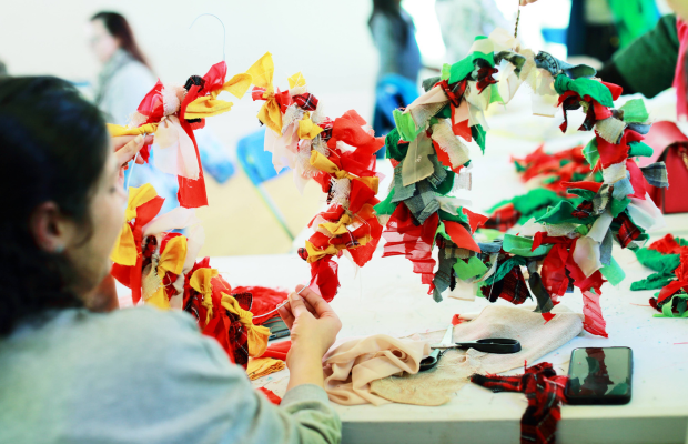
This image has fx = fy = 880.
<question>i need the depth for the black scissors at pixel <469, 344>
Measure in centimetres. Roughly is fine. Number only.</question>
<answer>164</answer>
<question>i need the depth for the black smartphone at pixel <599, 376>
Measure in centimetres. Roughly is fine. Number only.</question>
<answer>149</answer>
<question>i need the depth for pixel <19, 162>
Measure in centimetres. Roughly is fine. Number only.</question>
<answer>115</answer>
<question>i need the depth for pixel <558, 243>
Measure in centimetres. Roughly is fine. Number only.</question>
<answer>167</answer>
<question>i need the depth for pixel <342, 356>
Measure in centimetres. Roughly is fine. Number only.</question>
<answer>158</answer>
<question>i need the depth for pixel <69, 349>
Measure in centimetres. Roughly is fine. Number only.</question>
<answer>118</answer>
